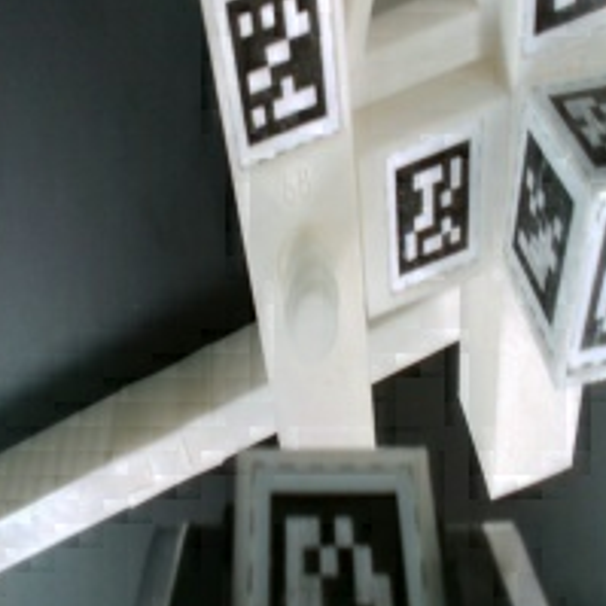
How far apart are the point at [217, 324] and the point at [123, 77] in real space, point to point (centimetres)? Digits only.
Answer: 8.7
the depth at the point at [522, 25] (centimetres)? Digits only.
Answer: 11.5
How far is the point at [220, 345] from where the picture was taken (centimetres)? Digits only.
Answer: 26.1
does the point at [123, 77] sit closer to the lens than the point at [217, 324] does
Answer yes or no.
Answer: yes
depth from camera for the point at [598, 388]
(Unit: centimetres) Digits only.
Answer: 31.6
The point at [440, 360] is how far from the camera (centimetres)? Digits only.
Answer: 29.1
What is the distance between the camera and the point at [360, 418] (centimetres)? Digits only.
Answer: 15.4
